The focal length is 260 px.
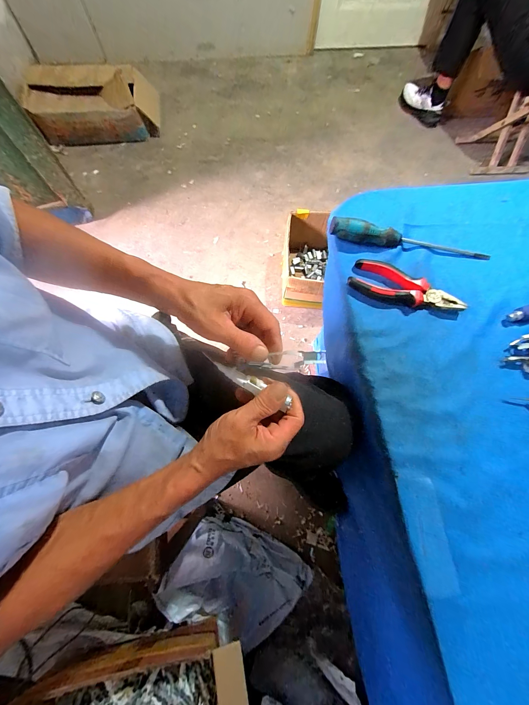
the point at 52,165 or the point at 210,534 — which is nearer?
the point at 210,534

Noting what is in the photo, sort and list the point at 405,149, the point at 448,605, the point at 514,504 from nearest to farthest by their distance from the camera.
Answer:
1. the point at 448,605
2. the point at 514,504
3. the point at 405,149

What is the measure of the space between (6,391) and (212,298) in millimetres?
194

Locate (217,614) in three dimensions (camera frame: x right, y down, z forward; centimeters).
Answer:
(-13.2, 73.7, 74.1)

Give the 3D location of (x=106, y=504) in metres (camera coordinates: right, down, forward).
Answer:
(-0.165, 0.159, 0.275)

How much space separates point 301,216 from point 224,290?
2.821 ft

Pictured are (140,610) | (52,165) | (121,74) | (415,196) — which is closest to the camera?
(415,196)

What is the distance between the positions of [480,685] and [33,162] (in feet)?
5.015

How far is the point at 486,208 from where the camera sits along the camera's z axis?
17.25 inches

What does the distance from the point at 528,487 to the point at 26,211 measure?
25.27 inches

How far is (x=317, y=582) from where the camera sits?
2.610ft

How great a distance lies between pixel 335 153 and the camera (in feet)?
4.429

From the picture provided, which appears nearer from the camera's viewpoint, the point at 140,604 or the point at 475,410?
the point at 475,410

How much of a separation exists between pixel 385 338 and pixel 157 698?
956 millimetres

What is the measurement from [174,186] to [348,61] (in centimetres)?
136.2

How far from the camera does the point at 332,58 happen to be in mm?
1593

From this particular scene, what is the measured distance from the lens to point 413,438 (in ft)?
1.054

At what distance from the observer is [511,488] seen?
31.1 centimetres

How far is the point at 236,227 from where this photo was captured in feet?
3.957

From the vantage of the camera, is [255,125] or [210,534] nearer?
[210,534]

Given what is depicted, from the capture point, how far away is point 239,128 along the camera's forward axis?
1.375 m

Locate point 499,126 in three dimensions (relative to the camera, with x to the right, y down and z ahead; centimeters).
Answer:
(111.3, -106.8, 124.8)

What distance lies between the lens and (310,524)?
838mm
